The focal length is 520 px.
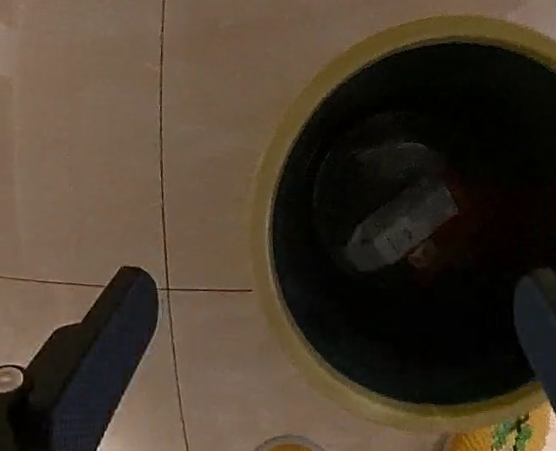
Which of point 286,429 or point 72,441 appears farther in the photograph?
point 286,429

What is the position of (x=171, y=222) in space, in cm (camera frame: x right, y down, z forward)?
(-11.5, -0.1, 56.1)

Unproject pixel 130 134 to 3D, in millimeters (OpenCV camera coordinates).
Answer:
(-163, -94, 552)

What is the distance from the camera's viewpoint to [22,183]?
1.879 feet

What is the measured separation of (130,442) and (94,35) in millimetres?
488

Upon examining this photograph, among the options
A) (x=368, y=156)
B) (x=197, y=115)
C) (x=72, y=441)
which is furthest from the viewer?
(x=197, y=115)

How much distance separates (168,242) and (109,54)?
0.217 meters

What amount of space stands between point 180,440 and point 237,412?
3.39 inches

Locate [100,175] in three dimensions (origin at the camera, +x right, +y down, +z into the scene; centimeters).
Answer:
(-19.9, -5.0, 56.2)

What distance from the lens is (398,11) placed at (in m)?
0.503

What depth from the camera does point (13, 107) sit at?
1.842 ft

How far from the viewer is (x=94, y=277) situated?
0.578 metres

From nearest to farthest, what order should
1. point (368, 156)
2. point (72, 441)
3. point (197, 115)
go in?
1. point (72, 441)
2. point (368, 156)
3. point (197, 115)

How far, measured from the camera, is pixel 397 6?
1.647 feet

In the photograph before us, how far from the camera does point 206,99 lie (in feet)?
1.767

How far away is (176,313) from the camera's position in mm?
574

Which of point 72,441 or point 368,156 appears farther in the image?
point 368,156

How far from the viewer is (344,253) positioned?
493 mm

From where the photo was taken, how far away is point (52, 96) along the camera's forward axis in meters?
0.555

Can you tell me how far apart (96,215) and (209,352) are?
7.76 inches

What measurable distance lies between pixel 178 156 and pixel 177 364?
23.6 centimetres

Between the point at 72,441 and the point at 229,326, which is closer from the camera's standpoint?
the point at 72,441
